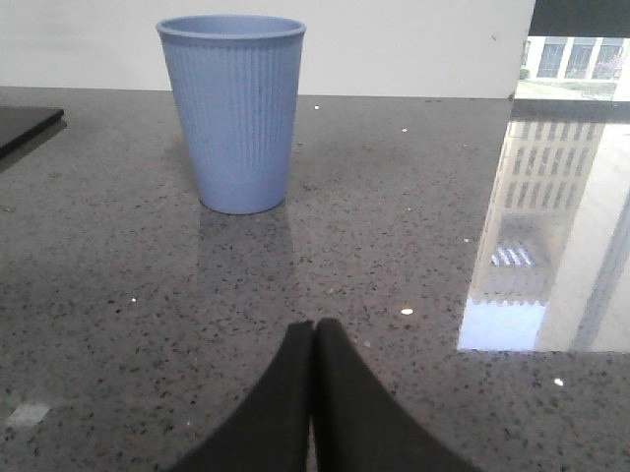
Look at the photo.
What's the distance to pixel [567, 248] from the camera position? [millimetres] 281 millimetres.
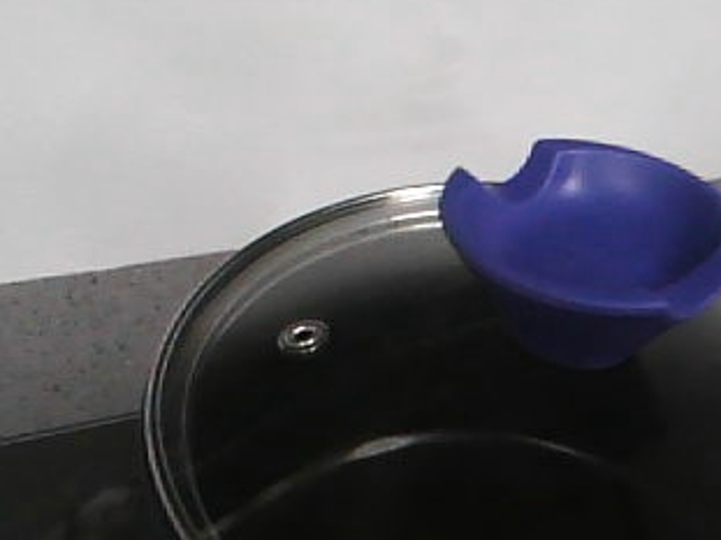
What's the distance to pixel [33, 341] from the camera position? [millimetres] 469 millimetres.
